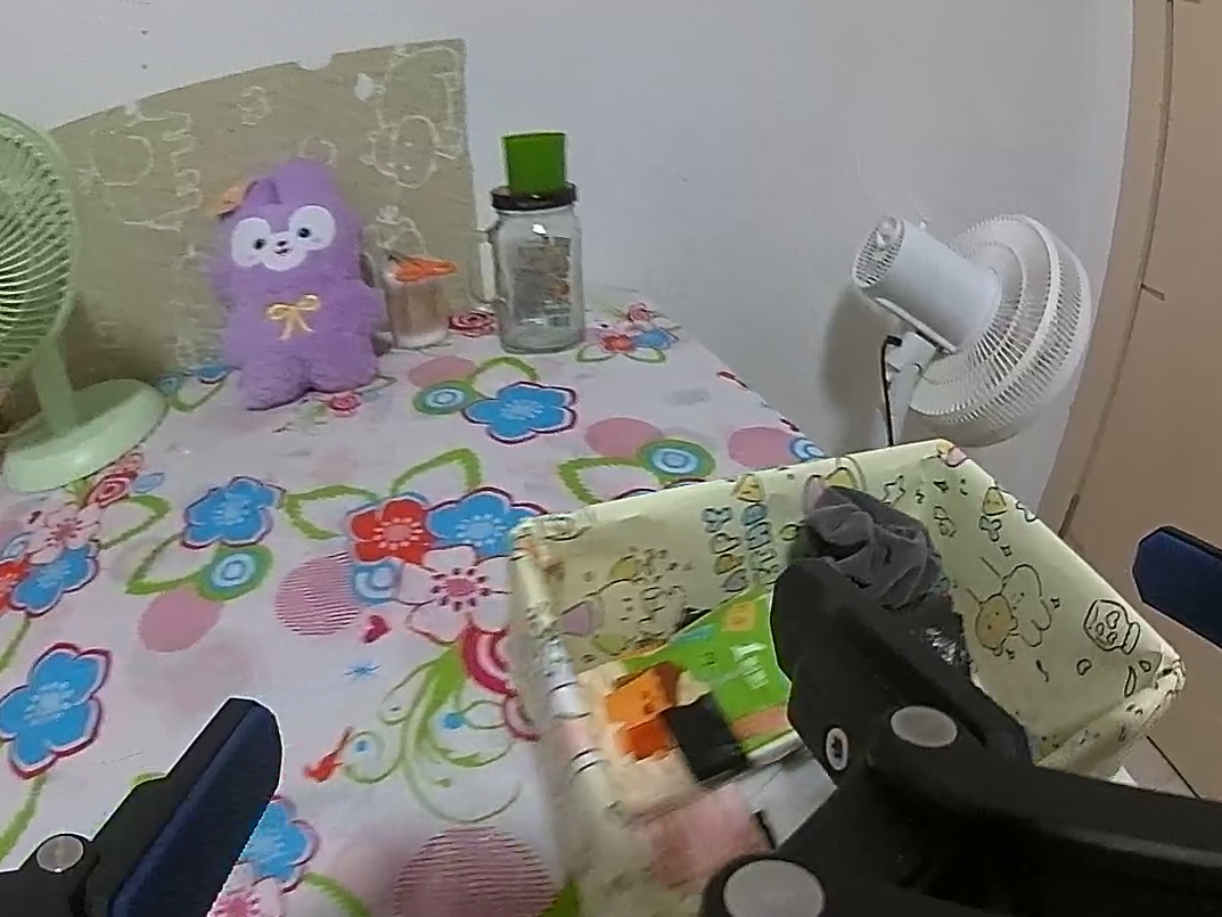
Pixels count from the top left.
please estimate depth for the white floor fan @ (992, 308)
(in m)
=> approximately 0.643 m
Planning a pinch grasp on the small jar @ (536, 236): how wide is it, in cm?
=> approximately 7.1 cm
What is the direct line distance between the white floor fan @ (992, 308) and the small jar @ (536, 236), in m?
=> approximately 0.500 m
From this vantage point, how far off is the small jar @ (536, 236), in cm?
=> approximately 53.7 cm
